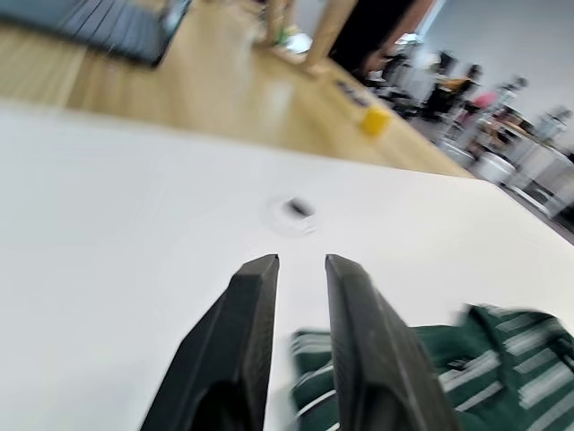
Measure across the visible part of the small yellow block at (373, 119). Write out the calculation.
Real span ≈ 5.3 cm
Edges: (365, 115), (386, 126)
Span in the image = √((386 − 365)² + (126 − 115)²) = 24 px
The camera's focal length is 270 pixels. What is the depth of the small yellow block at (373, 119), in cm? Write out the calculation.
Distance from the camera = focal length × real span / span in the image = 270 × 5.3 / 24 = 59.6 cm
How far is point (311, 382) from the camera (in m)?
0.142
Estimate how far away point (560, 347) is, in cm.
25.5
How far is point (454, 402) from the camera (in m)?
0.179
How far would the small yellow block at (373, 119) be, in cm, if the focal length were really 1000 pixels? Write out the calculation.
Distance from the camera = focal length × real span / span in the image = 1000 × 5.3 / 24 = 220.8 cm
